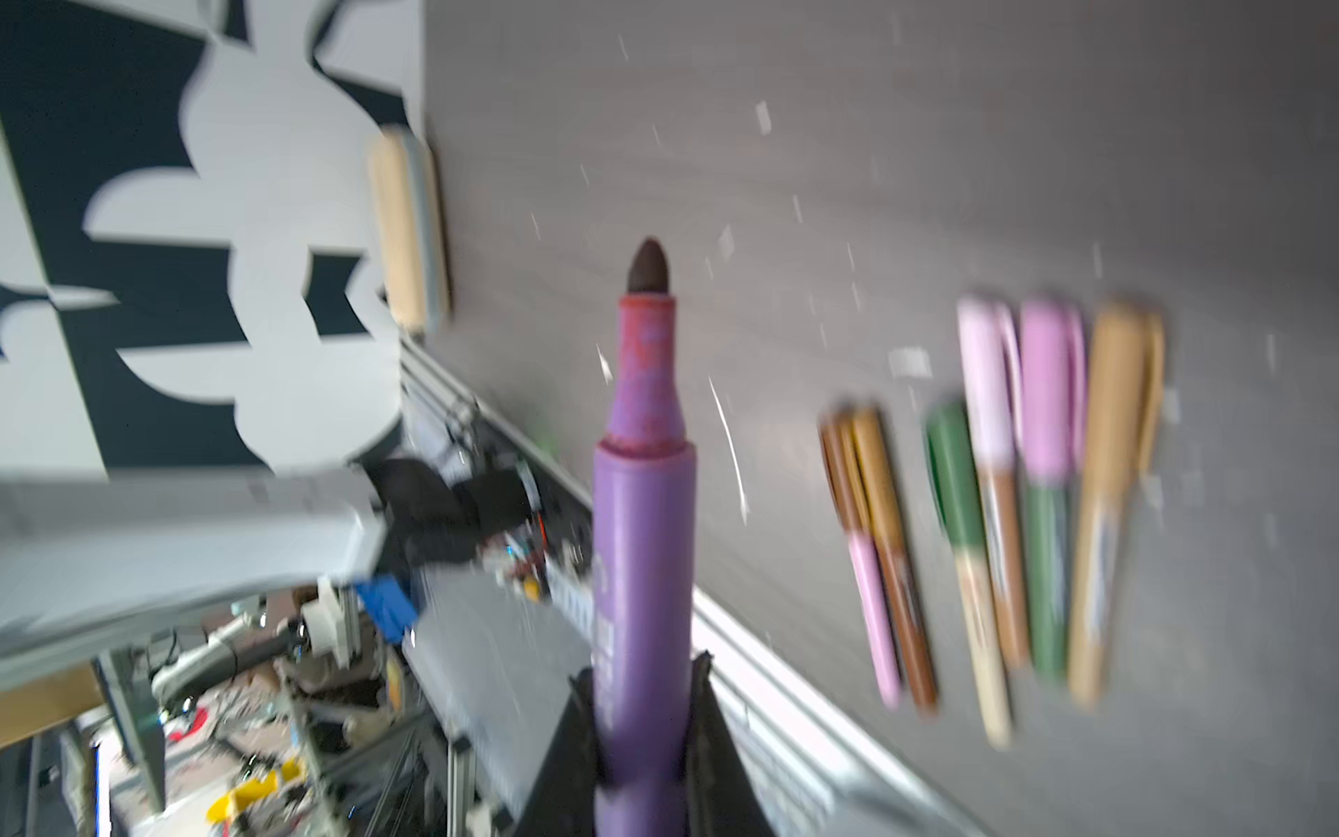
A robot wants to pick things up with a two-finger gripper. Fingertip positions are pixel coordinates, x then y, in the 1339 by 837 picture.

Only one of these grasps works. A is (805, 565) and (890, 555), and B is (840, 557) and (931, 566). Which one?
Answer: B

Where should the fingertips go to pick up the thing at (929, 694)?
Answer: [[836, 558], [937, 564]]

